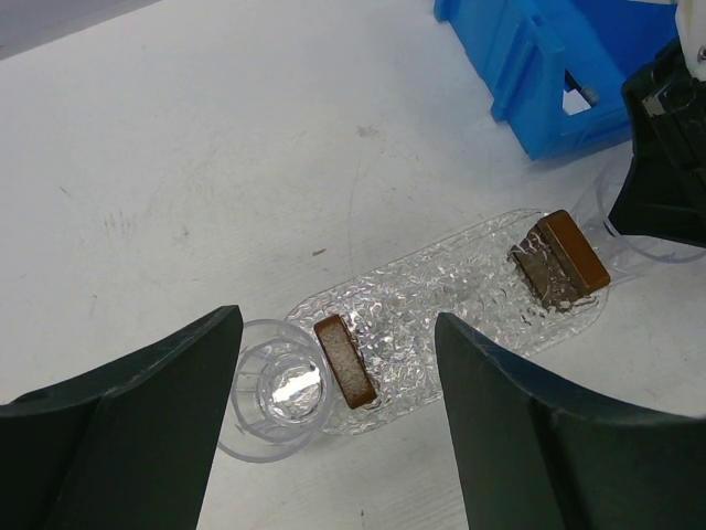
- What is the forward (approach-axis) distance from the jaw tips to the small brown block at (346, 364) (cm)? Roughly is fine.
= 4
